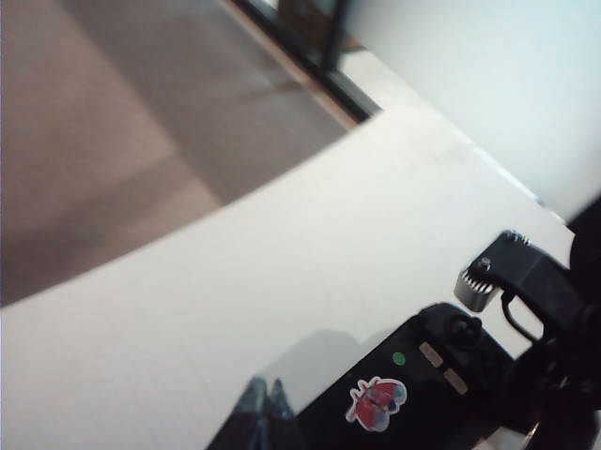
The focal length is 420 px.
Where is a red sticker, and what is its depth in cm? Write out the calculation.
Location: (376, 405)
Edge pixels: (371, 431), (381, 378)
Apparent size = sqrt((381 - 371)**2 + (431 - 378)**2) = 54 px
Physical size ~ 3.7 cm
Depth = focal length * physical size / apparent size = 420 * 3.7 / 54 = 28.8 cm
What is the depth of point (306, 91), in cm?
153.7
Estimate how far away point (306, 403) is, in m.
0.318
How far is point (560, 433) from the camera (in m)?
0.243
